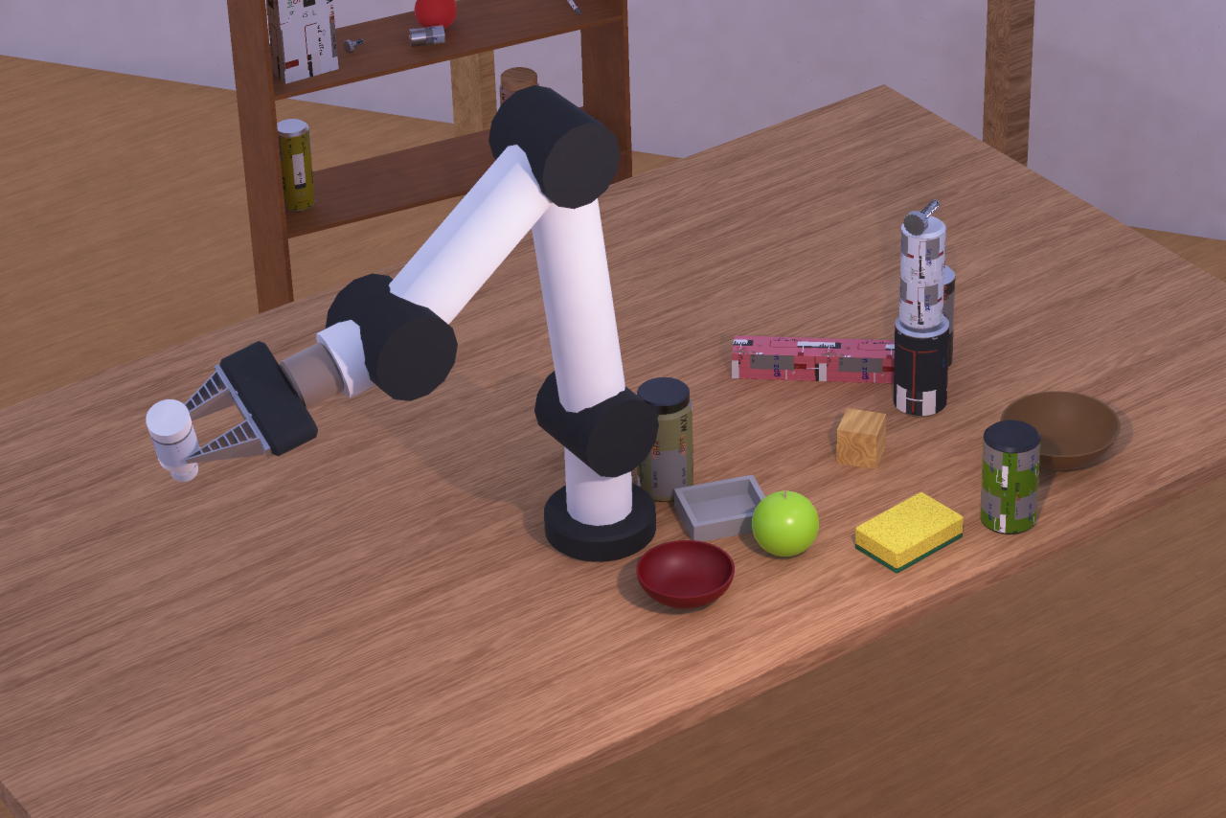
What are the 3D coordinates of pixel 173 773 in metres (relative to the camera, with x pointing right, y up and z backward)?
(-0.469, -0.390, -3.511)

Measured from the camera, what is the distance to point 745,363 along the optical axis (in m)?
4.118

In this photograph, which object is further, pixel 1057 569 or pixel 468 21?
pixel 1057 569

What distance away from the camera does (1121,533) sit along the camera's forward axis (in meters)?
5.369

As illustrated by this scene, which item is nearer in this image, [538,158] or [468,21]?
[538,158]

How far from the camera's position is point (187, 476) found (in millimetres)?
3472

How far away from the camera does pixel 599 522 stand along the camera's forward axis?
149.98 inches

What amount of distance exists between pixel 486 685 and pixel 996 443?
656mm

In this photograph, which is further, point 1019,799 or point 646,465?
point 1019,799

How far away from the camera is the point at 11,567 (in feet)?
12.584

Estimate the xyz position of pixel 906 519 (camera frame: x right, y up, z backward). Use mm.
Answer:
(341, -128, -3812)

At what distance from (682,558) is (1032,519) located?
414mm

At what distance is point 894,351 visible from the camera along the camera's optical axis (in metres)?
4.104

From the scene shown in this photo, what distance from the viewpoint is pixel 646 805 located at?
15.850 feet

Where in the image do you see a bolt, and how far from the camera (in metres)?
(919,219), 3.895 metres

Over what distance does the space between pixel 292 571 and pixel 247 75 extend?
48.15 inches

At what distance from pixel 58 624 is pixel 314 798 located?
448 millimetres

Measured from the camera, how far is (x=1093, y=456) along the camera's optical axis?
3.899 m
